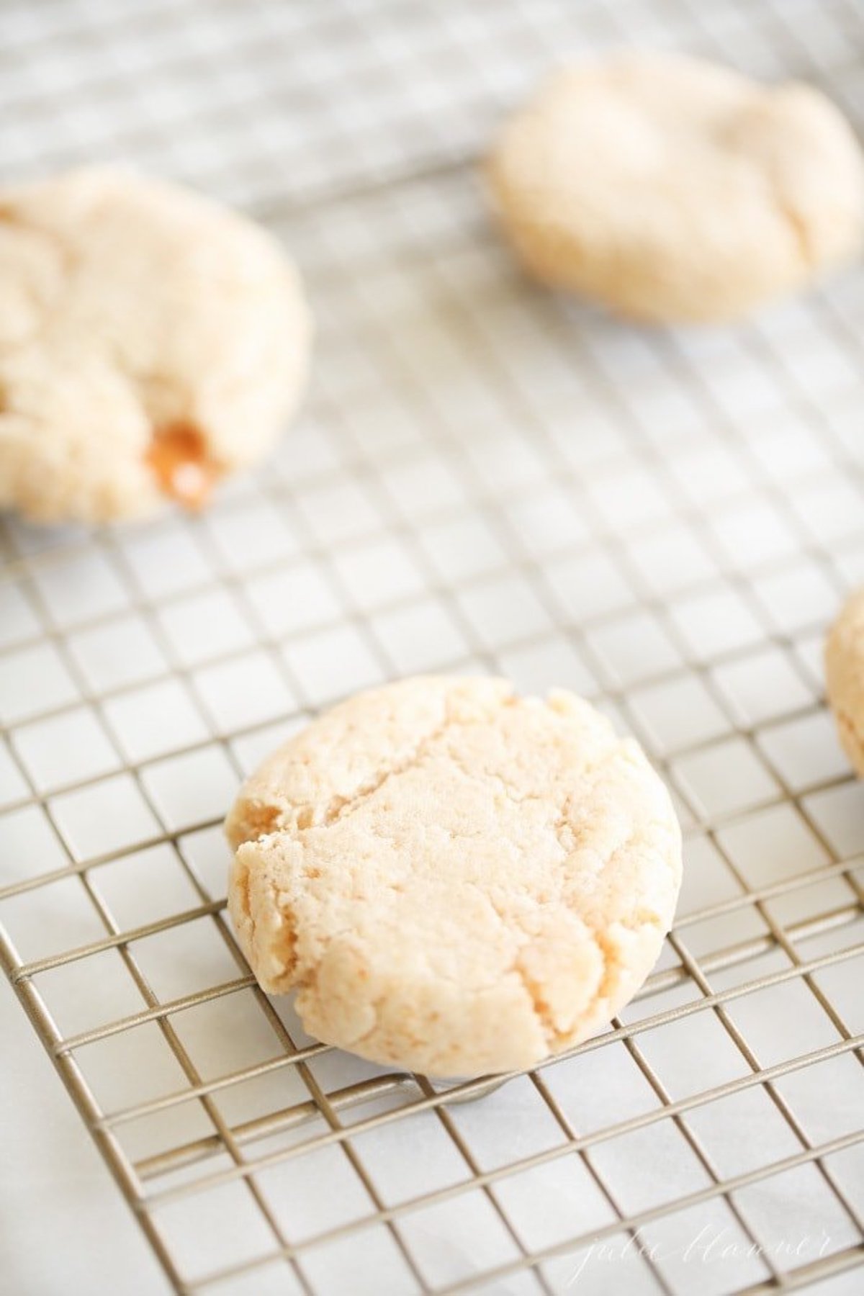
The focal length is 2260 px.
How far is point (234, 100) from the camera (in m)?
0.461
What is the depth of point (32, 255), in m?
0.383
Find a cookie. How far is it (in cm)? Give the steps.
Pixel: (455, 875)
Opposite edges: (230, 887), (680, 867)
Apparent size = sqrt((680 - 230)^2 + (887 - 867)^2) = 450 px
Physical size: about 6.3 cm
Distance = focal length * physical size / apparent size = 2260 * 6.3 / 450 = 31.6 cm
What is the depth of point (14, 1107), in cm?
32.7
